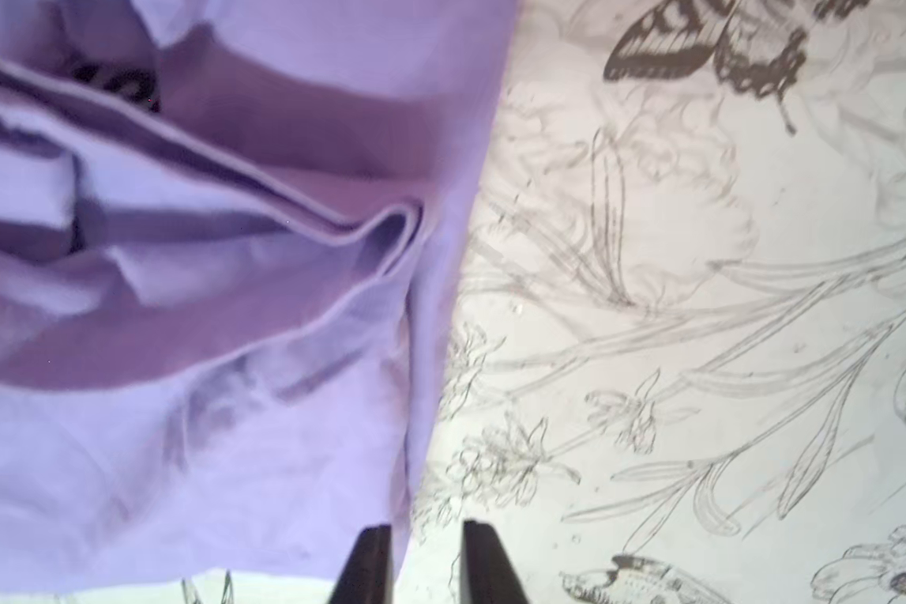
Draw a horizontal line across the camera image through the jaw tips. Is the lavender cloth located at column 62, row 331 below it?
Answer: No.
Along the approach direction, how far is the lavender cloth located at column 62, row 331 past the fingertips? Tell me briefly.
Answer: 53 millimeters.
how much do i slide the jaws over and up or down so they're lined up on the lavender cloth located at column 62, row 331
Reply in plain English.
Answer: Needs 97 millimeters left and 9 millimeters up to point at the lavender cloth located at column 62, row 331.
